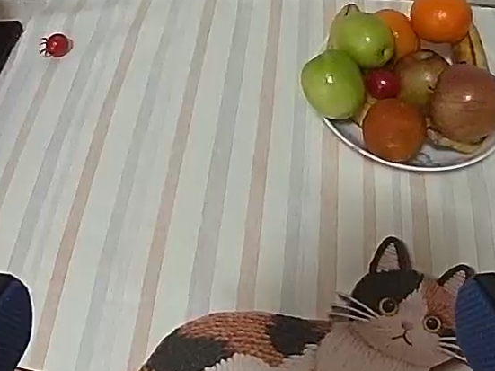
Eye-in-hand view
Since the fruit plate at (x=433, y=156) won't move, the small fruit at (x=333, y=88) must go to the right in the image to meet it.
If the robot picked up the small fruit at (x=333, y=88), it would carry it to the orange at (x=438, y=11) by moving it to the right in the frame.
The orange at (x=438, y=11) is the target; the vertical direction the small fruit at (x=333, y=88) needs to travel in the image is up.
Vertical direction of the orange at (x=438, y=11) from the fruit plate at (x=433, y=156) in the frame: up
